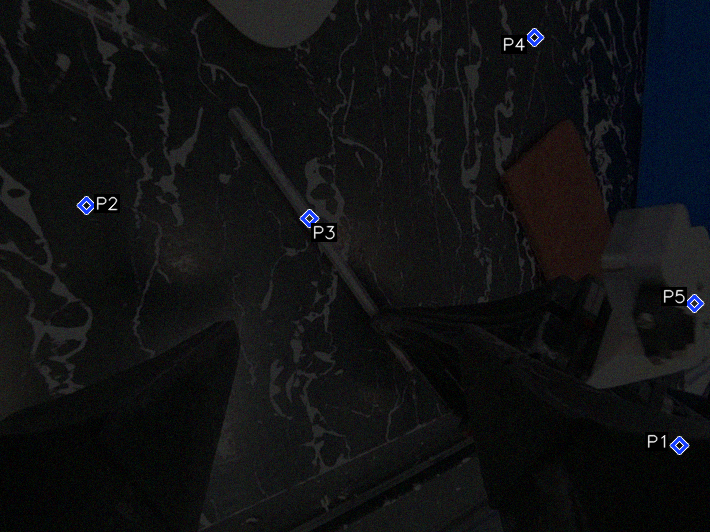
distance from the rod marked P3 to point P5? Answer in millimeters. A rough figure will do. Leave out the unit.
195

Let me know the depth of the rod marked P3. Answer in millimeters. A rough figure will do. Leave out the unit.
279

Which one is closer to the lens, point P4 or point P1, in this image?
point P1

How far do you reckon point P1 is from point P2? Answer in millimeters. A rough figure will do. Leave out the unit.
244

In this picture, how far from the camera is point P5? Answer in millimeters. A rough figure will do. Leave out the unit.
159

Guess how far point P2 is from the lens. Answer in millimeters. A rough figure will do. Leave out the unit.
219

